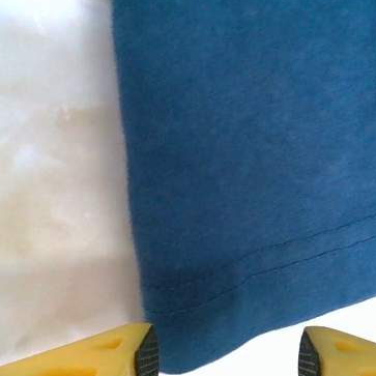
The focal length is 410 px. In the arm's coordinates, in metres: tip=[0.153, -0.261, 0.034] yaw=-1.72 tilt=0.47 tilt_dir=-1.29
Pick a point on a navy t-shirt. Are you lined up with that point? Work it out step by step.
Navy t-shirt: at (315, 130)
Where the gripper would land: (204, 312)
Offset right in the image ~ 0.034 m
Offset up in the image ~ 0.046 m
Image right, in the arm's axes = (cos(yaw), sin(yaw)) = (cos(-1.72), sin(-1.72)) = (-0.149, -0.989)
Image up, in the arm's axes = (-sin(yaw), cos(yaw)) = (0.989, -0.149)
Move = offset right * image right + offset up * image up = 0.034 * (-0.149, -0.989) + 0.046 * (0.989, -0.149) = (0.040, -0.040) m
Goal = tip + move = (0.153, -0.261) + (0.040, -0.040) = (0.193, -0.301) m
Distance to move = sqrt(0.040**2 + (-0.040)**2) = 0.057 m
Lined up (within 0.02 m)? 0.057 >= 0.02, so no
